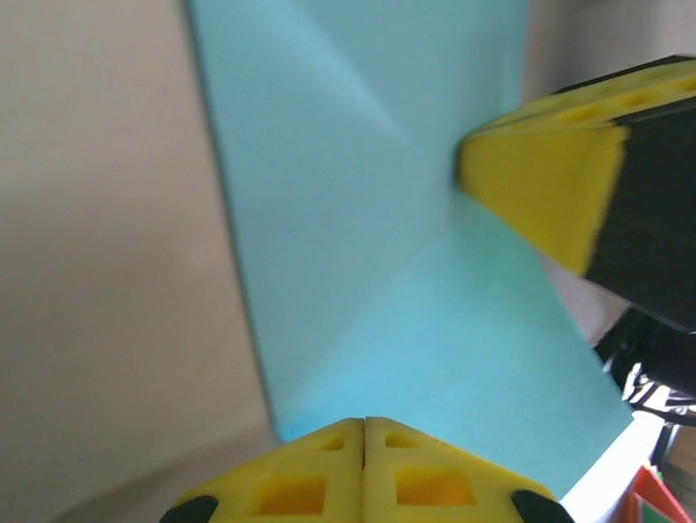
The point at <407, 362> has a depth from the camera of 140 mm.
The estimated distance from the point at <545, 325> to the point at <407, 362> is 103 mm.
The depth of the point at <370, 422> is 87 mm.
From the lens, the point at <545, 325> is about 213 mm away.
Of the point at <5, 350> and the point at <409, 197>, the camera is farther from the point at <409, 197>.
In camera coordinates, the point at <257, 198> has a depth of 87 mm.
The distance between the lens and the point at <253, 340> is 96 mm.
